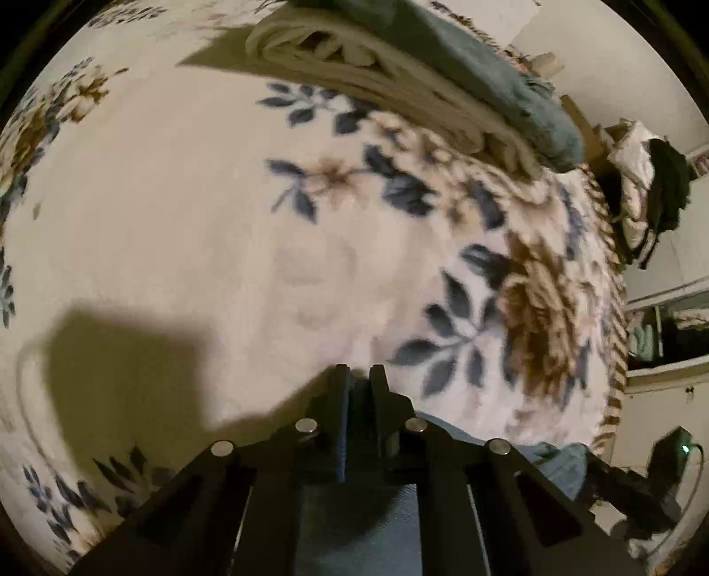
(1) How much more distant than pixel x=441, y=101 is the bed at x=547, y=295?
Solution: 5.0 centimetres
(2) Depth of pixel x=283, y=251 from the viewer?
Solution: 12.3 centimetres
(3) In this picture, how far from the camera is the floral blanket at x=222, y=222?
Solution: 11.3 centimetres
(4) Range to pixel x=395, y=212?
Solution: 15.0 centimetres
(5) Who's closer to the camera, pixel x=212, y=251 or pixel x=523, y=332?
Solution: pixel x=212, y=251
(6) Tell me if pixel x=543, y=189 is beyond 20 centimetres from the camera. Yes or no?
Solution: yes
